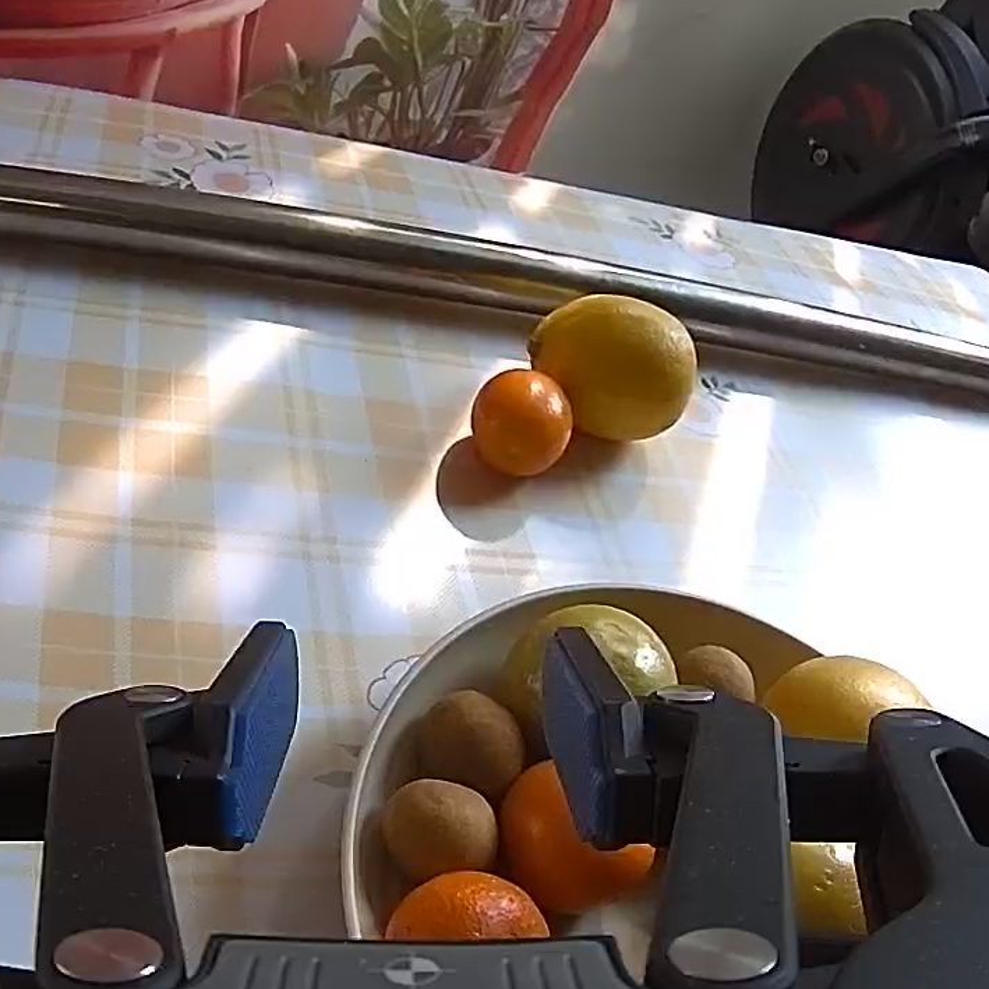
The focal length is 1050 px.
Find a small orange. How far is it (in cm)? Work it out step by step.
Pixel: (522, 417)
Opposite edges: (521, 368), (521, 476)
Apparent span = 476 - 368 = 108 px
True span ≈ 3.7 cm
Distance from the camera = focal length * true span / apparent span = 1050 * 3.7 / 108 = 36.0 cm
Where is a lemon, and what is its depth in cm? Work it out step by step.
Pixel: (624, 360)
Opposite edges: (576, 299), (666, 428)
Apparent span = sqrt((666 - 576)^2 + (428 - 299)^2) = 157 px
True span ≈ 5.9 cm
Distance from the camera = focal length * true span / apparent span = 1050 * 5.9 / 157 = 39.5 cm
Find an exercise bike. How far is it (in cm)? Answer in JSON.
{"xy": [903, 134], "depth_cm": 128.6}
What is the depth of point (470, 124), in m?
1.083
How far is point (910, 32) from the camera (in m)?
1.293
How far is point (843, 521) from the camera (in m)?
0.416
